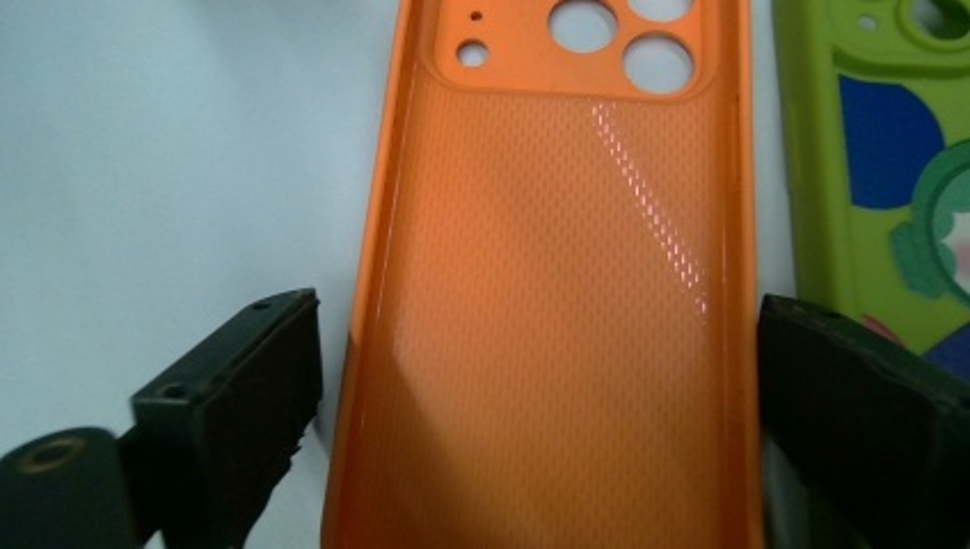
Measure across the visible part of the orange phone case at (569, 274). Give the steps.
True span ≈ 6.7 cm
Edge pixels: (360, 274), (753, 274)
Apparent span = 753 − 360 = 393 px
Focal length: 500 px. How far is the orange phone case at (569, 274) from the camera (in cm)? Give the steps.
Depth = focal length × true span ÷ apparent span = 500 × 6.7 ÷ 393 = 8.5 cm
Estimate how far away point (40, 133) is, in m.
0.12
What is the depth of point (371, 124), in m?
0.12
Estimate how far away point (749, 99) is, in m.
0.11
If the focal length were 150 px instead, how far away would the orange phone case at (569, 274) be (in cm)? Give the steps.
Depth = focal length × true span ÷ apparent span = 150 × 6.7 ÷ 393 = 2.6 cm
